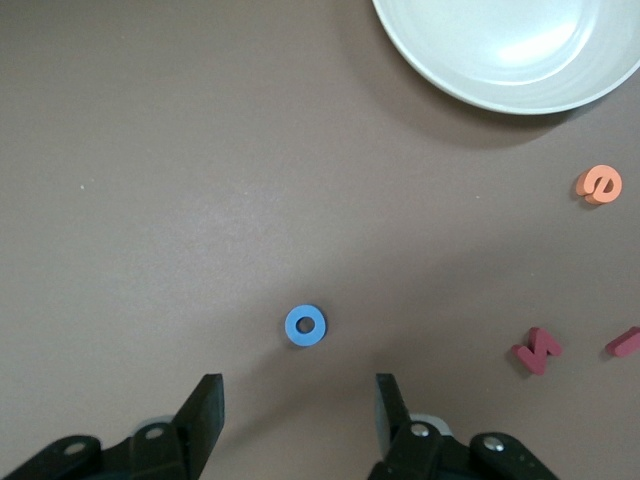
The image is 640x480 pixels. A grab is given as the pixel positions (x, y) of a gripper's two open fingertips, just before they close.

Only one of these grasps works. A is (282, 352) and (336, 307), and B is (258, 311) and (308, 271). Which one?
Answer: A

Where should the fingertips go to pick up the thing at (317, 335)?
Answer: [[268, 334], [340, 315]]

